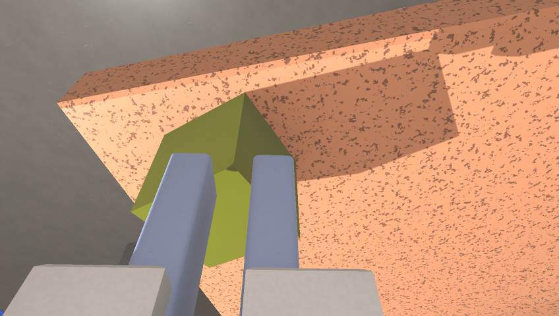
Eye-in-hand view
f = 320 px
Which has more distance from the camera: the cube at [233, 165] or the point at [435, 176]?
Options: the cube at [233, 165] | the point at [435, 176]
the point at [435, 176]
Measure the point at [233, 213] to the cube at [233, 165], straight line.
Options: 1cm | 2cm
2cm
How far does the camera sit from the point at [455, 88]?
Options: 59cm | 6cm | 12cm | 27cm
12cm
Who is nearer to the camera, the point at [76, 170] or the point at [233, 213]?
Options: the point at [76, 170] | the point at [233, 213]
the point at [233, 213]
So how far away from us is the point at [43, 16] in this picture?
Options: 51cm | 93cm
93cm
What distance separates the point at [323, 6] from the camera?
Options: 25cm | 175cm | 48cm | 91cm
91cm
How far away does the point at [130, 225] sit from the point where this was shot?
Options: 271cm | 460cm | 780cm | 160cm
160cm
